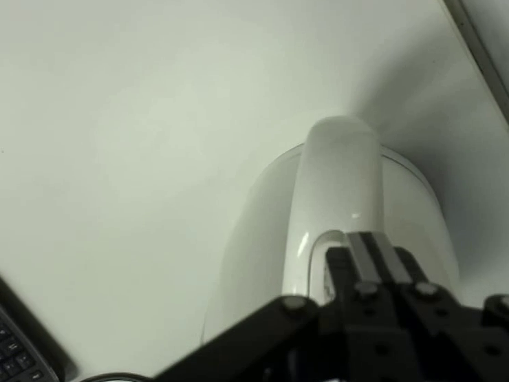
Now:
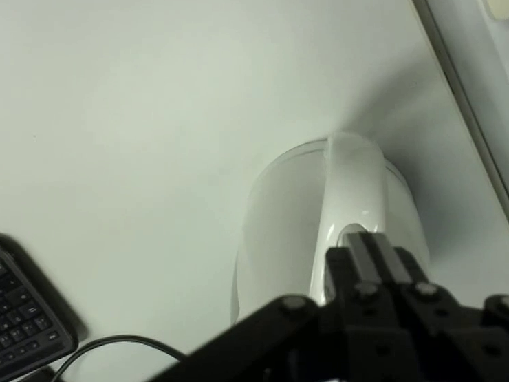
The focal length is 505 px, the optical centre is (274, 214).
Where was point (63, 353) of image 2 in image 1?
out of view
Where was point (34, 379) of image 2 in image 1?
out of view
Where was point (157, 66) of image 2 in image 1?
[129, 62]
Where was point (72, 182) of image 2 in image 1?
[47, 201]
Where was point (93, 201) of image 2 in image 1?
[72, 222]
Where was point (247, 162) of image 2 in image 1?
[240, 169]
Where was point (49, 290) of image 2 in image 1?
[32, 323]
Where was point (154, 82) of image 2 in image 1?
[127, 81]
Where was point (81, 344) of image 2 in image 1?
out of view
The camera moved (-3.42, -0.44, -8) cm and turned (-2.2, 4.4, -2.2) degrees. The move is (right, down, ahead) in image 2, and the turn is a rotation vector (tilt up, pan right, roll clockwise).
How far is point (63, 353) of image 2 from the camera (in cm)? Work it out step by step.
Same point in image 1: out of view, so can't triangulate
Depth by eye: about 60.7 cm
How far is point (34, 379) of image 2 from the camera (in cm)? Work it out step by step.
Same point in image 1: out of view, so can't triangulate
Depth by eye: about 64.2 cm
